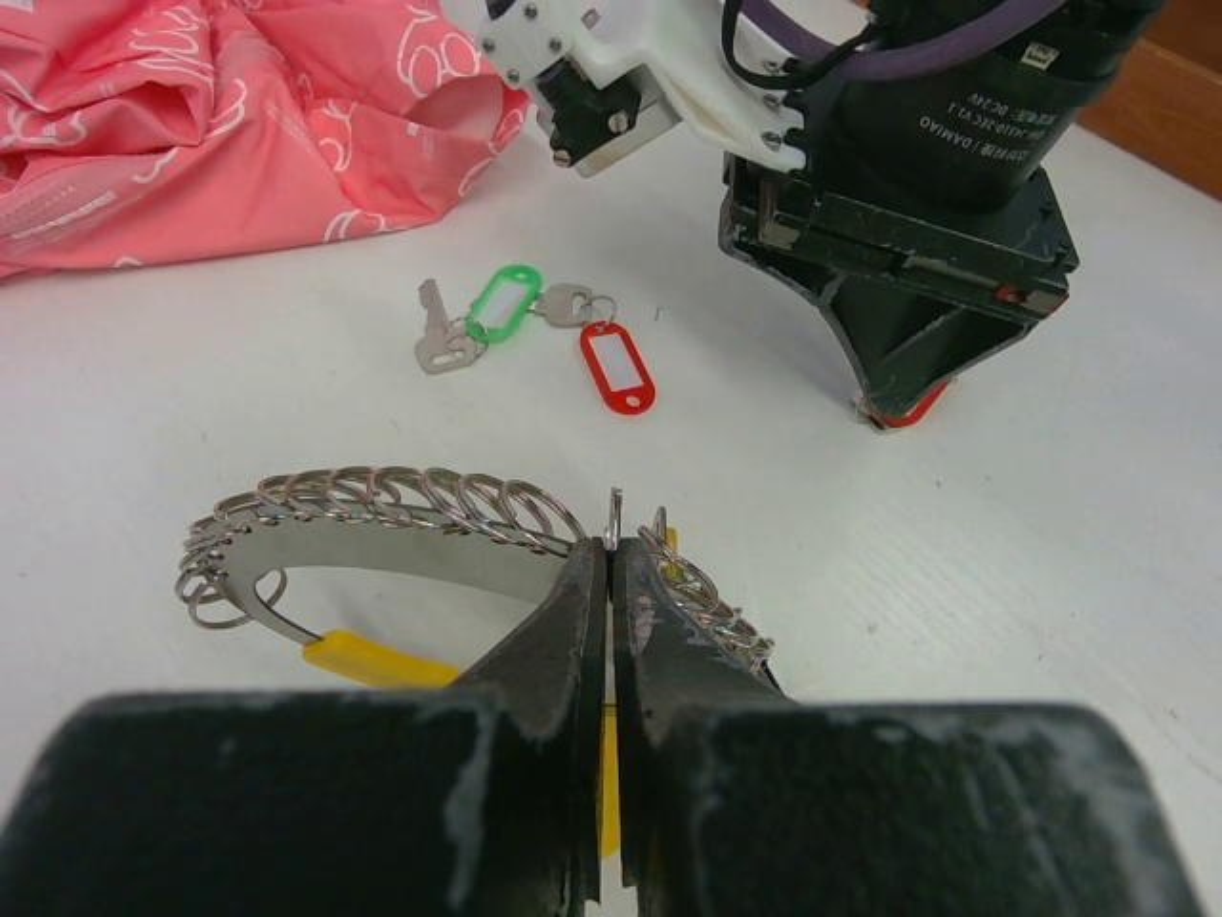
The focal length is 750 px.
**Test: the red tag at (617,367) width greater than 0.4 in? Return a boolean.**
True

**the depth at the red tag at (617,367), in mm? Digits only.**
309

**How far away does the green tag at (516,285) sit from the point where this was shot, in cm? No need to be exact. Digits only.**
33

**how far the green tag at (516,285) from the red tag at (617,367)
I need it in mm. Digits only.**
63

